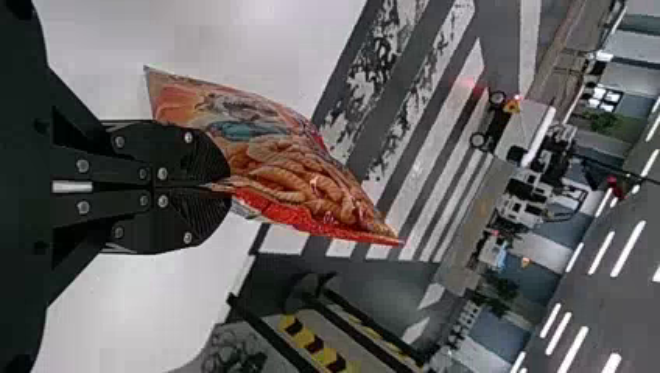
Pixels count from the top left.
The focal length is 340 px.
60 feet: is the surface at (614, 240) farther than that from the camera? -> No
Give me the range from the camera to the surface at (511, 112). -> Approx. 12.9 feet
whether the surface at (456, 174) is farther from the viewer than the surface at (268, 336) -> Yes
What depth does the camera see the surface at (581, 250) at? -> Approx. 35.6 feet
